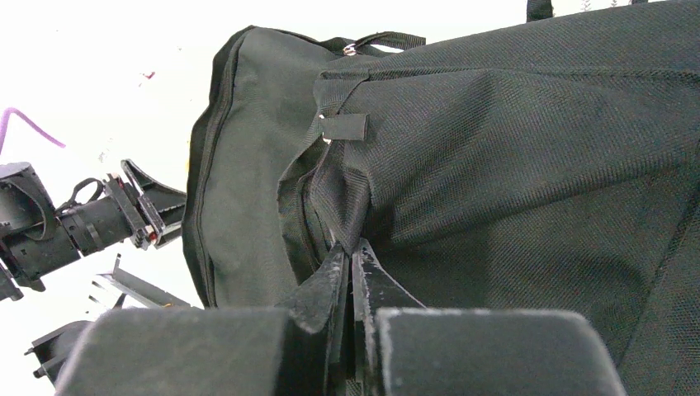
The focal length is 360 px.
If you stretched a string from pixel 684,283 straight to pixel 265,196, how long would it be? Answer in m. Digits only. 0.278
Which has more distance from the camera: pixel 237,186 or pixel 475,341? pixel 237,186
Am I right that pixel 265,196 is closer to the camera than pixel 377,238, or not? No.
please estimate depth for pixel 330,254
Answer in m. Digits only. 0.124
